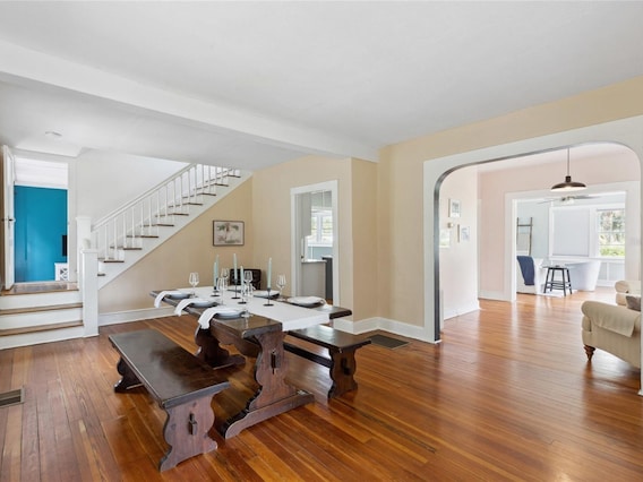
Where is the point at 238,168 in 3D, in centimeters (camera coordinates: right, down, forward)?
(-158, -138, 634)

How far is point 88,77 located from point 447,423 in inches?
144

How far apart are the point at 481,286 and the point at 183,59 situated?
710 cm

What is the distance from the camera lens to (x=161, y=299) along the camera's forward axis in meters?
3.15

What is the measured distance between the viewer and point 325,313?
2.58m

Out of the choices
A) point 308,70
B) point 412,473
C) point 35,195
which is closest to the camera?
point 412,473

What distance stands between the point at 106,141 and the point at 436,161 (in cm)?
438

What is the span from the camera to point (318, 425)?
2343 mm

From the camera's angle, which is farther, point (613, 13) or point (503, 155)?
point (503, 155)

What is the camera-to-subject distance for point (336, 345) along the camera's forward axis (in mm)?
2791

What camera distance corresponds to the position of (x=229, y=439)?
218 cm

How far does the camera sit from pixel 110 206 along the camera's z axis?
6089 millimetres

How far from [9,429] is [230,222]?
461 cm

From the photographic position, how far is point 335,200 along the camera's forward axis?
4.92m

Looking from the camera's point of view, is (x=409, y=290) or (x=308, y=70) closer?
(x=308, y=70)

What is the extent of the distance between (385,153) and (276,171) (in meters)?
2.19

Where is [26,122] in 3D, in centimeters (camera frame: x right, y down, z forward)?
(-347, -139, 384)

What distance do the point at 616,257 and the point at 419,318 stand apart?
7.95 meters

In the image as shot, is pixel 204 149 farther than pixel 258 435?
Yes

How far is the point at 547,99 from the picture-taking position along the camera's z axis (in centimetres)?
326

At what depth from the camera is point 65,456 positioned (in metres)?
1.96

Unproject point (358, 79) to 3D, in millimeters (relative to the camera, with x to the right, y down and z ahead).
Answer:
(301, -1334, 2810)

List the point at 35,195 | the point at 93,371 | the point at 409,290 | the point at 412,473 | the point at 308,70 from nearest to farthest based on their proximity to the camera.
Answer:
the point at 412,473 → the point at 308,70 → the point at 93,371 → the point at 409,290 → the point at 35,195
